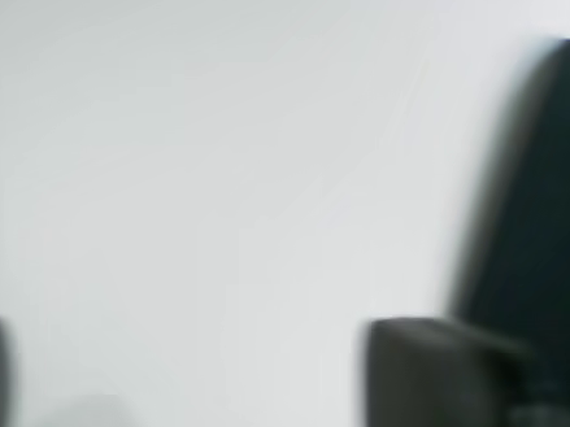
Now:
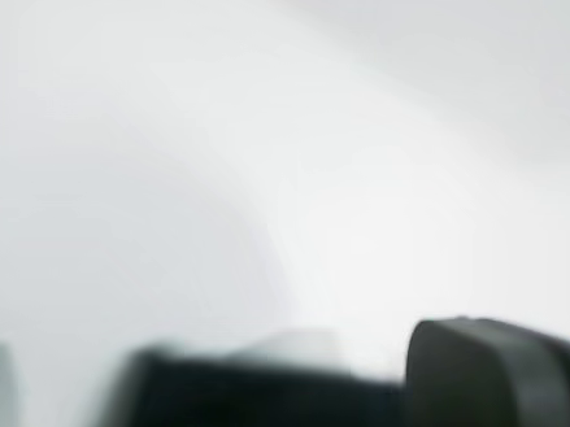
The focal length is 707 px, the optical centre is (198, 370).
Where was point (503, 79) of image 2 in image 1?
out of view
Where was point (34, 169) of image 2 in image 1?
out of view
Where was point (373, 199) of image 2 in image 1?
out of view
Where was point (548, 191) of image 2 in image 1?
out of view
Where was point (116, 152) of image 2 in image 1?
out of view
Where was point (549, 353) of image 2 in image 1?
on the gripper
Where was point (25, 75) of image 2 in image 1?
out of view
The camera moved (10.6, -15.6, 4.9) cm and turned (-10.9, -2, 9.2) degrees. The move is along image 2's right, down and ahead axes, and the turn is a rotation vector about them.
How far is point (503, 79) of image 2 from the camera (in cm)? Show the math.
Same point in image 1: out of view, so can't triangulate
Depth by eye ≈ 16.2 cm
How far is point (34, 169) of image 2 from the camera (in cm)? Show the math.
Same point in image 1: out of view, so can't triangulate
Depth by eye ≈ 15.2 cm
